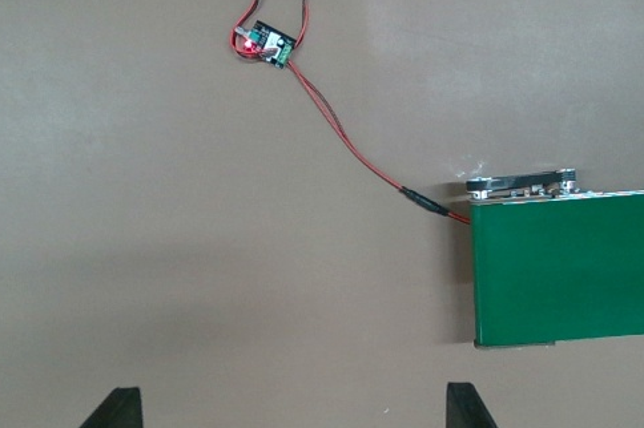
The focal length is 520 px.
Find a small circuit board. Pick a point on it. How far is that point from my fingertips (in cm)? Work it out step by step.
Where the fingertips would meet: pixel (297, 397), depth ≈ 16.4 cm
Small circuit board: pixel (265, 37), depth ≈ 55.8 cm
Forward = object depth − fingertip depth = 55.8 − 16.4 = 39.4 cm
Right of the fingertips ≈ -6.0 cm
Down from the fingertips ≈ -24.1 cm
Straight-line distance = √(forward² + right² + down²) = √(39.4² + (-6.0)² + (-24.1)²) = 46.6 cm
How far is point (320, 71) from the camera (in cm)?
57.1
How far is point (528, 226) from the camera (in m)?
0.52
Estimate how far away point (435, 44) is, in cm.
56.6
